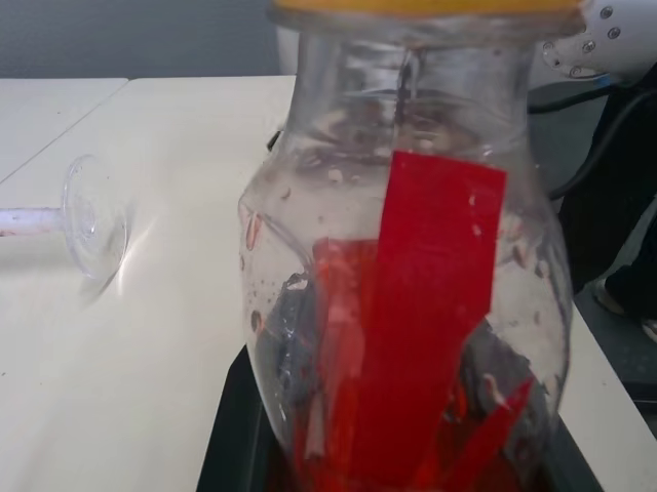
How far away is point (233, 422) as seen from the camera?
0.061 m

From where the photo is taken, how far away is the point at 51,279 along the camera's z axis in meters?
0.230

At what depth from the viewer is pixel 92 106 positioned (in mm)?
457

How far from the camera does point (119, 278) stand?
0.232m

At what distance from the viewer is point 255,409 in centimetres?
6.2

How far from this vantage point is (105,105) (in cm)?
46.0

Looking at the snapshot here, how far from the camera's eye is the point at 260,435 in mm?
59

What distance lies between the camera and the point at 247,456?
0.057 m

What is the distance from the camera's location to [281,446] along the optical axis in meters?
0.060
